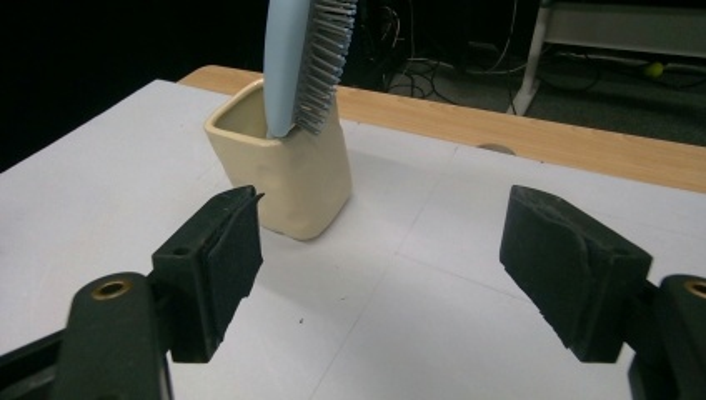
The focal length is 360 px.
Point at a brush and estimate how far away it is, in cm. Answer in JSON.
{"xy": [310, 24], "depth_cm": 16.9}
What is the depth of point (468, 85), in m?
1.66
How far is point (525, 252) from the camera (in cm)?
9.0
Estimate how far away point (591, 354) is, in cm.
7.3
